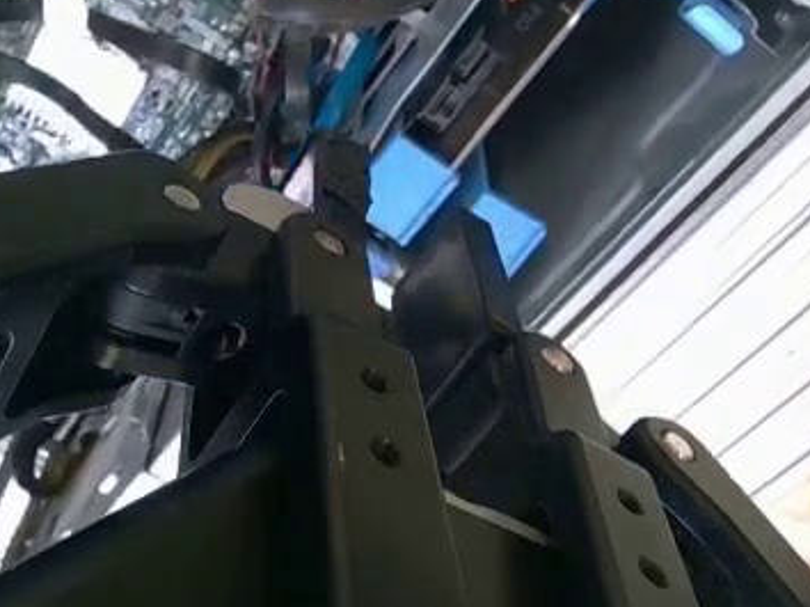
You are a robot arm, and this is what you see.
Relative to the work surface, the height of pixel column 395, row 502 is 30.9 centimeters.
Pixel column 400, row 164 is 14.7 centimeters above the work surface.
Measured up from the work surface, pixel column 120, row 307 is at 27.8 centimeters.
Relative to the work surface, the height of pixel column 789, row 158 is 0.0 centimeters.
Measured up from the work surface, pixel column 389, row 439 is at 30.1 centimeters.
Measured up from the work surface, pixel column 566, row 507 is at 30.0 centimeters.
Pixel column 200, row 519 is 31.0 centimeters above the work surface.
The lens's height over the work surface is 36.1 centimeters.
